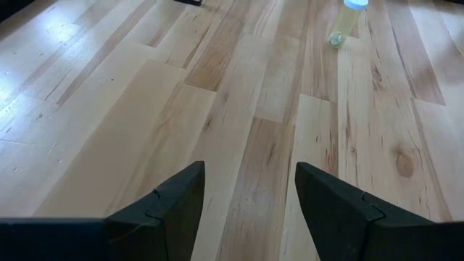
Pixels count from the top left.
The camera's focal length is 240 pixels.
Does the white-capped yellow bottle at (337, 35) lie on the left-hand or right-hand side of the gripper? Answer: right
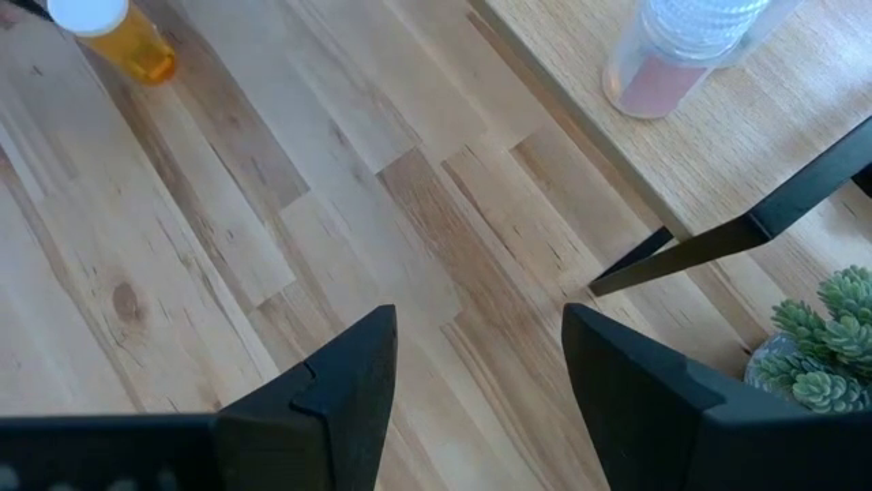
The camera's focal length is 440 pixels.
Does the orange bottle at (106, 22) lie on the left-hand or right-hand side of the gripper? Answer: left
